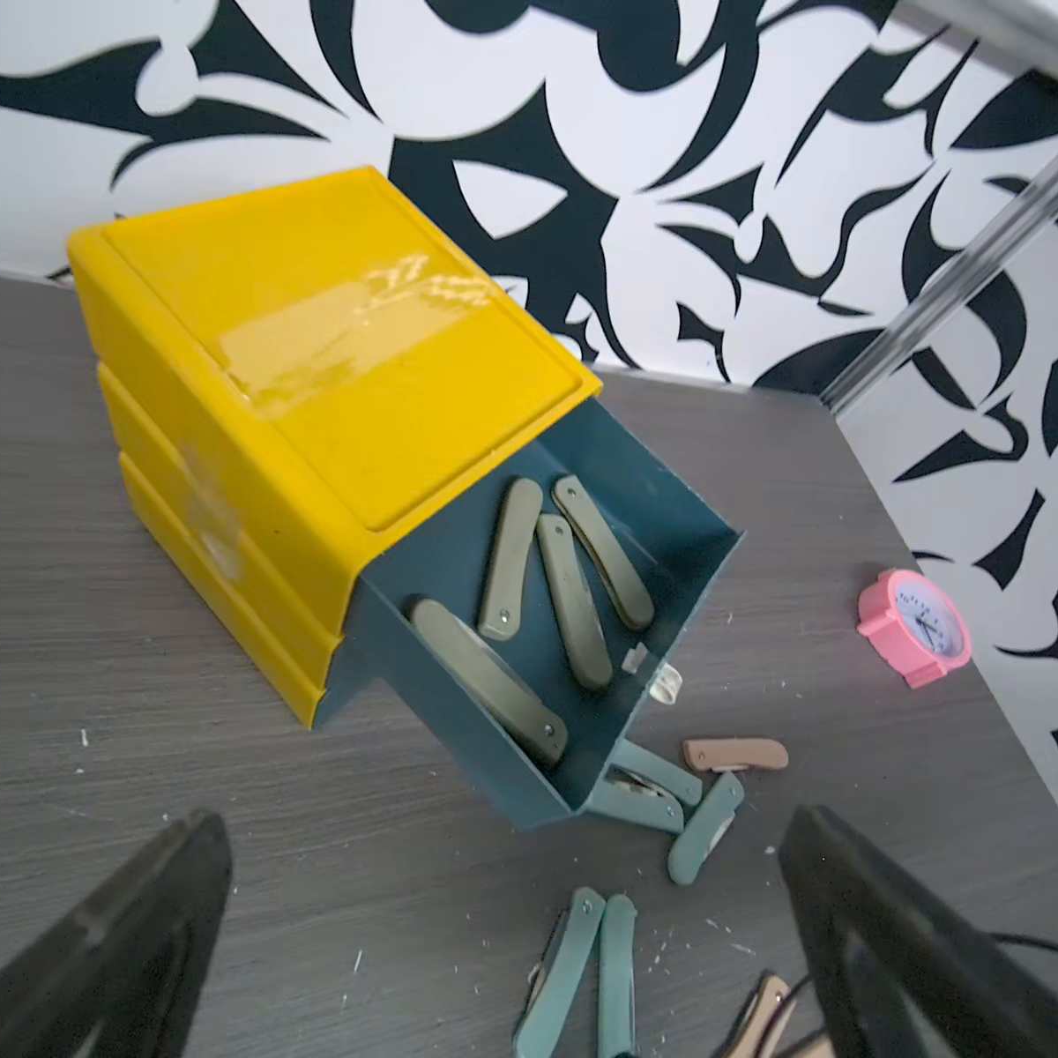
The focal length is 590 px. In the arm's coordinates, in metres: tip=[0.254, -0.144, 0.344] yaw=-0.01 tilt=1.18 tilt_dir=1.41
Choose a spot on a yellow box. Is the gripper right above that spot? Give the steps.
Yellow box: at (324, 372)
Going straight down, the gripper lands at: (301, 975)
Error right in the picture ≈ -0.051 m (measured in the arm's xy plane; from this camera angle, the point appears right of the landing spot)
Error up in the picture ≈ 0.199 m
Picture right, in the arm's axes = (cos(yaw), sin(yaw)) = (cos(-0.01), sin(-0.01)) = (1.000, -0.010)
Picture up, in the arm's axes = (-sin(yaw), cos(yaw)) = (0.010, 1.000)
Move = error right × picture right + error up × picture up = -0.051 × (1.000, -0.010) + 0.199 × (0.010, 1.000) = (-0.049, 0.200) m
Target = tip + move = (0.254, -0.144) + (-0.049, 0.200) = (0.205, 0.056) m
Length of the move = √((-0.049)² + 0.200²) = 0.206 m
Lined up (within 0.02 m)? 0.206 ≥ 0.02, so no
